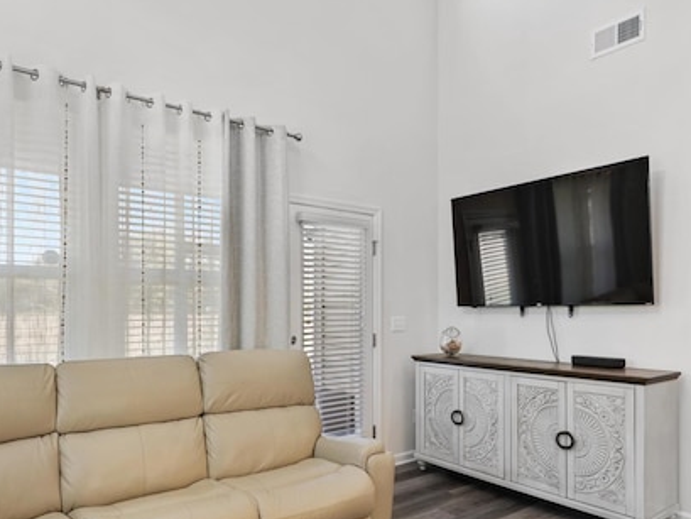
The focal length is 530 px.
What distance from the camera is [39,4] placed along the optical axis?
119 inches

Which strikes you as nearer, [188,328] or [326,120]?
[188,328]

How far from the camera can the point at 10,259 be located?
2.64 m

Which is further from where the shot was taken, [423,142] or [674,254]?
[423,142]

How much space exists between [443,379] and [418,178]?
1.73 metres

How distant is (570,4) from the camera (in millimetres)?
3834

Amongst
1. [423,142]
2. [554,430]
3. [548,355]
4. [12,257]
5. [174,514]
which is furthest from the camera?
[423,142]

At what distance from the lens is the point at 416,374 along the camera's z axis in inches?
165

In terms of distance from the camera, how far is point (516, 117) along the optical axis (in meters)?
4.12

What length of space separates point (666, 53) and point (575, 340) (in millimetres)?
1879

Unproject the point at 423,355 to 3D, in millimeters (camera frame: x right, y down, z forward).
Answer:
(627, 777, 4145)

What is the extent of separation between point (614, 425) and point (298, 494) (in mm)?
1804

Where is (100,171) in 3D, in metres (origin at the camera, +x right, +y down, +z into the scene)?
(-1.30, -0.46, 2.94)

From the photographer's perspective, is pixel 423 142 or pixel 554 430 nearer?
pixel 554 430

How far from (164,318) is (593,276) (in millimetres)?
2678

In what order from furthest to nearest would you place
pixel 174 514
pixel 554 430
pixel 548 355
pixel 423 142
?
pixel 423 142, pixel 548 355, pixel 554 430, pixel 174 514

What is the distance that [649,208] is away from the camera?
311 cm

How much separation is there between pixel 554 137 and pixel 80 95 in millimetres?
3055

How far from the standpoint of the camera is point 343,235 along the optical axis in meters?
4.04

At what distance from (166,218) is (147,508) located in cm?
160

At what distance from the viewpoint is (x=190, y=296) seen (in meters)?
3.17

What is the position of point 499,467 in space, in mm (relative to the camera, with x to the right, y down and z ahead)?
(1045, 1412, 3432)

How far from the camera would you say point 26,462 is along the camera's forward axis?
7.40 feet
